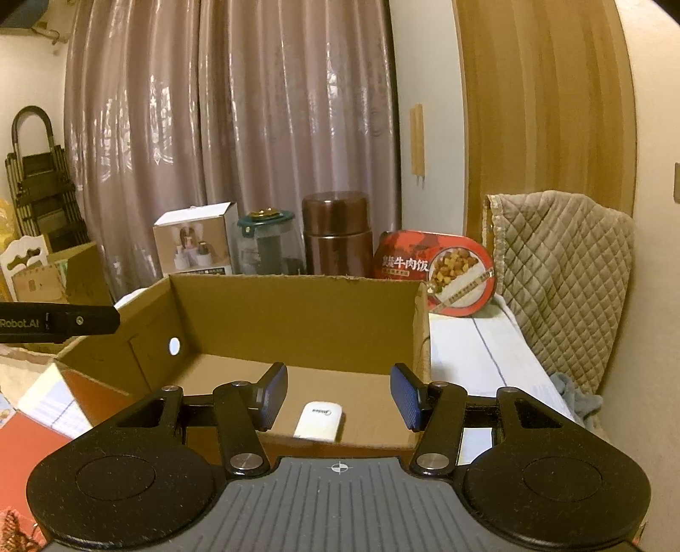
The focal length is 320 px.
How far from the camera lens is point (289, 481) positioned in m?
0.052

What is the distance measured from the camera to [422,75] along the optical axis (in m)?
0.711

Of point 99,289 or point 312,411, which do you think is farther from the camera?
point 99,289

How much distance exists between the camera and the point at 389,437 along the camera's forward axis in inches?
11.56

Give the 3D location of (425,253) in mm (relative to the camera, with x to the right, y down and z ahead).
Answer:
(136, -65, 497)

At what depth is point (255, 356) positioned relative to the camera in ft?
1.349

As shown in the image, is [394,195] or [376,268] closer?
[376,268]

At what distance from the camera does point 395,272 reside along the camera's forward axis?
52.7 cm

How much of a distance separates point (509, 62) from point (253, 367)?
70.0 cm

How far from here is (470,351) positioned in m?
0.411

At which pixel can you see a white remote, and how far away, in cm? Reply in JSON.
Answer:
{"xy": [319, 421], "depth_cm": 30.6}

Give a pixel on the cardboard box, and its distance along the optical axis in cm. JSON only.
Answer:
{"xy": [297, 314], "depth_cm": 36.7}

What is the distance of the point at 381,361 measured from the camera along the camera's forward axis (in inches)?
14.52

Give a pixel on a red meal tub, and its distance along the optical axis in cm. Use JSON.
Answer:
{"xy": [437, 271], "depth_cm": 49.1}

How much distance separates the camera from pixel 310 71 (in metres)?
1.114

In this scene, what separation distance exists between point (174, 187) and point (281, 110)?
0.635 metres

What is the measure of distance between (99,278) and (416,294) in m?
1.246

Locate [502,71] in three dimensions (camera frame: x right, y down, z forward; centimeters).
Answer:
(30.9, -42.4, 43.4)

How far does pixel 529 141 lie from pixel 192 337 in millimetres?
692

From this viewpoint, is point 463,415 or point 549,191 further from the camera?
point 549,191
